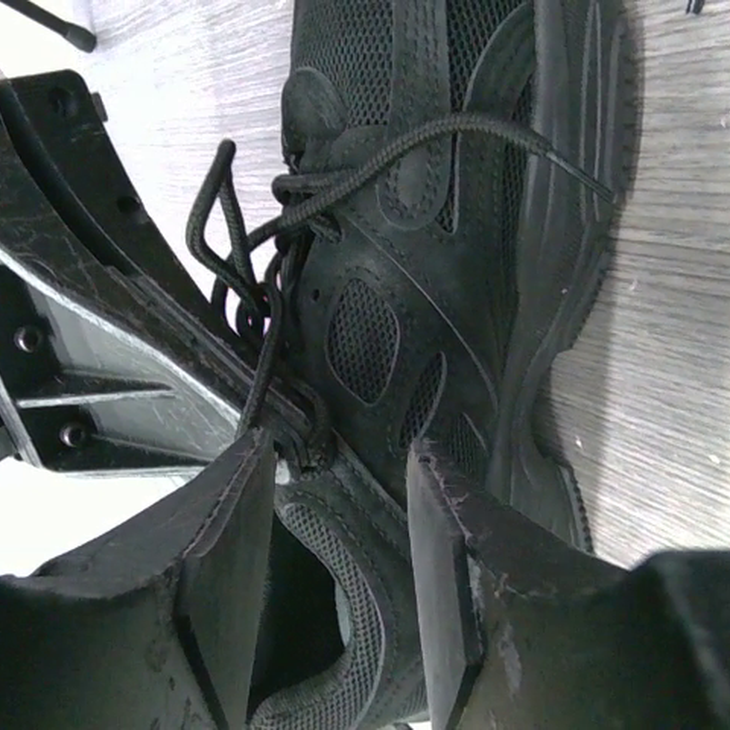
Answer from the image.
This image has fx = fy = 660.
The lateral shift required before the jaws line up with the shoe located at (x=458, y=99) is 2.7 centimeters right.
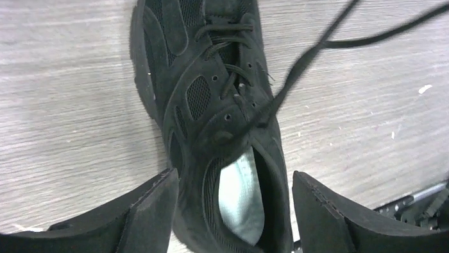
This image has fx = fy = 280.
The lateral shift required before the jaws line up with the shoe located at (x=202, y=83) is 2.2 centimeters left.
